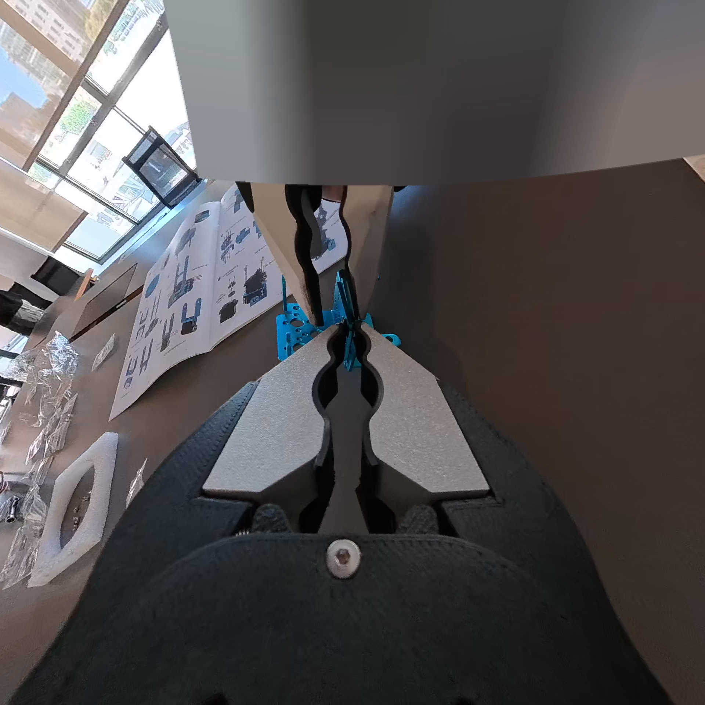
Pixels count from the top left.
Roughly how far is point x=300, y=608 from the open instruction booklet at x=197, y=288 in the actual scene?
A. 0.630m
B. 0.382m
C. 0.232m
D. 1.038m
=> B.
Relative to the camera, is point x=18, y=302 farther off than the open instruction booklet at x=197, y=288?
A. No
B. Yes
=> B.
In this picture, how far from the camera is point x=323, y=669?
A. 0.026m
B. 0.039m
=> B.
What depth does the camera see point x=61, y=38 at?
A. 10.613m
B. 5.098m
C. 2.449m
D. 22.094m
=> C.
